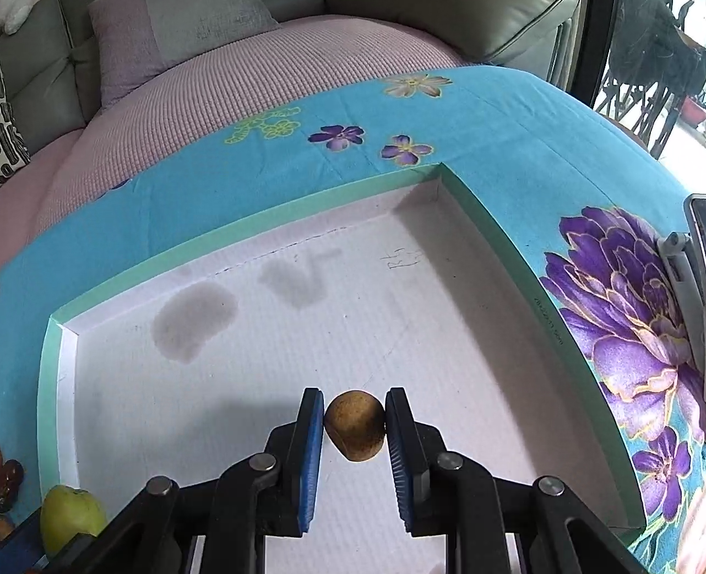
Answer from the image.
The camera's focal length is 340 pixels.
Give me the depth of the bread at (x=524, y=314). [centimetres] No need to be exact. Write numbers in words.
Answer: bread not found
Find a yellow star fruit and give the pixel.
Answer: no yellow star fruit visible
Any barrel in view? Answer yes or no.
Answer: no
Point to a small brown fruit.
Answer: (x=355, y=424)
